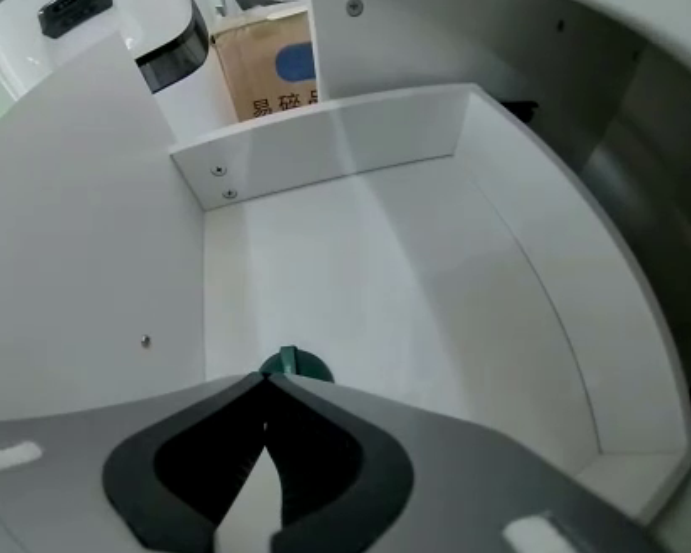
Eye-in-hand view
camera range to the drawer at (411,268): 218 millimeters.
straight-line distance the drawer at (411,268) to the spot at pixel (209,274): 176 millimeters.
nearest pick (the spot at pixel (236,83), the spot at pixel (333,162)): The spot at pixel (333,162).
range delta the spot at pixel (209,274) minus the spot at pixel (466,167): -60 millimeters.
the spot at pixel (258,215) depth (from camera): 235 millimeters.
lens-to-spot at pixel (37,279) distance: 45 millimeters.
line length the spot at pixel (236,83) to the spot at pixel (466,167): 397 millimeters.
